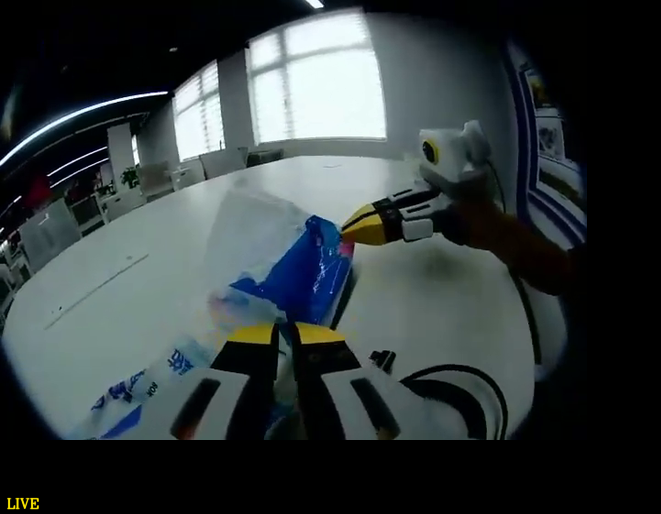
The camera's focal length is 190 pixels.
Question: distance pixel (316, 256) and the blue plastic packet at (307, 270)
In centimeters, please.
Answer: 2.0 cm.

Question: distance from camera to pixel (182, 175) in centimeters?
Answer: 266.9 cm.

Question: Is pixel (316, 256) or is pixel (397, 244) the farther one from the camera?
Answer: Pixel (397, 244).

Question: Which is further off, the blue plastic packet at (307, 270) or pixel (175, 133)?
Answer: Pixel (175, 133).

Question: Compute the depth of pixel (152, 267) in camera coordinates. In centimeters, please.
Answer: 25.3 cm.

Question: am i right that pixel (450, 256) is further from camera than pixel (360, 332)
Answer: Yep.

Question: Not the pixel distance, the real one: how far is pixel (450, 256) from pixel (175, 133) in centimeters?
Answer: 492.5 cm.

